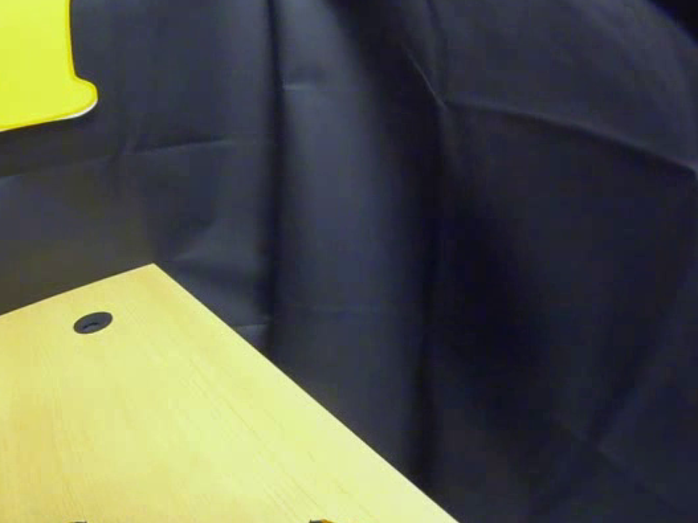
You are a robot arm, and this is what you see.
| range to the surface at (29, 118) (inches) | 16.0 |
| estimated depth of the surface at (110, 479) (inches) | 9.6 |
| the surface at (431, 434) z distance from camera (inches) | 25.4 |
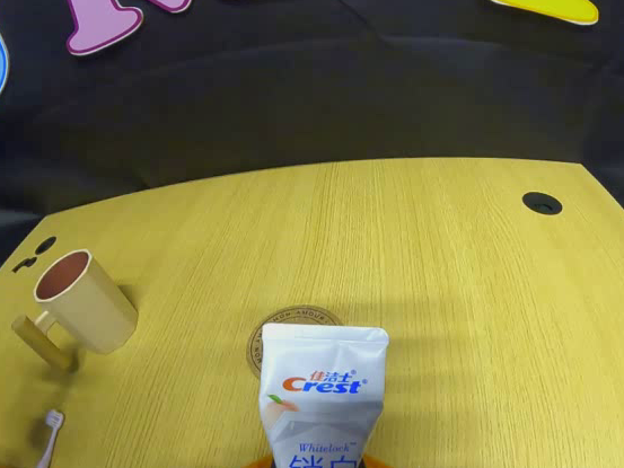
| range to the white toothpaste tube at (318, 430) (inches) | 4.0 |
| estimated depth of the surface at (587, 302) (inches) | 11.4 |
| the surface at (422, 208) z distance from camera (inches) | 18.3 |
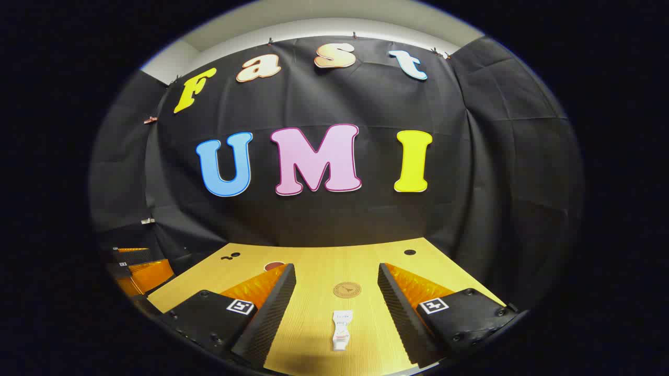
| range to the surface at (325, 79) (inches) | 22.5 |
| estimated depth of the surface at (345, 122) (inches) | 24.4 |
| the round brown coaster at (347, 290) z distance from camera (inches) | 17.9 |
